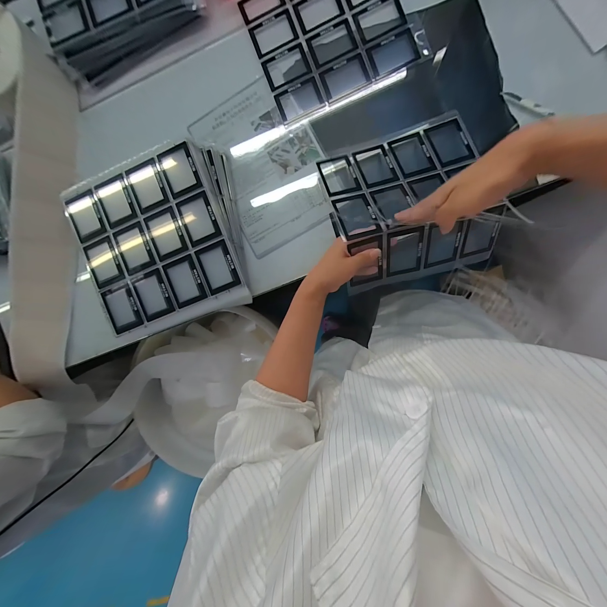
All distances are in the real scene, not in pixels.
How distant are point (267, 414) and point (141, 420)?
30.16 inches

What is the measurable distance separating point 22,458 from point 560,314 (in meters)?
1.430

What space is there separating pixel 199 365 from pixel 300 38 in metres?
0.870

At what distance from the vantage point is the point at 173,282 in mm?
472

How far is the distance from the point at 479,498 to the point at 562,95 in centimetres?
97.5

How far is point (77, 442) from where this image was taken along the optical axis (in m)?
0.705

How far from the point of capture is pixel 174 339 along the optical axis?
0.894m

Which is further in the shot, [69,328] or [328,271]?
[69,328]

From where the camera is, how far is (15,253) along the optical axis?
1.661 feet

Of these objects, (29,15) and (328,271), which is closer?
(328,271)

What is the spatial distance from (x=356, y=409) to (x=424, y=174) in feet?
1.394

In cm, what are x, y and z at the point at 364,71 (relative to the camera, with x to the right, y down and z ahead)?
(11.5, -43.8, 48.8)

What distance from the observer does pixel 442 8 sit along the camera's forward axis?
47.5 centimetres

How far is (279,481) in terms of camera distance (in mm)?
187

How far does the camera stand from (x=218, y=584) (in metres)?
0.148

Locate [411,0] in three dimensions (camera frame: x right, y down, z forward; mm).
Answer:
(198, -555, 473)

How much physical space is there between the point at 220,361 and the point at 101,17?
0.833 m

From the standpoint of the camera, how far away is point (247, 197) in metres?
0.530

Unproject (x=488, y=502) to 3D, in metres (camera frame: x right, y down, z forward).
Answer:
(0.101, 0.109, 0.142)

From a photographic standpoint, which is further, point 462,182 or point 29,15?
point 29,15

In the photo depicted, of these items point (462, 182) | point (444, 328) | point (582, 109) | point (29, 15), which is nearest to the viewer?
point (462, 182)

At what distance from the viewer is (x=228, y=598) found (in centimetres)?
14.7

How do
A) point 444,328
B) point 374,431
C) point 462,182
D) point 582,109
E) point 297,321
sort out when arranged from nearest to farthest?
point 374,431
point 462,182
point 297,321
point 444,328
point 582,109
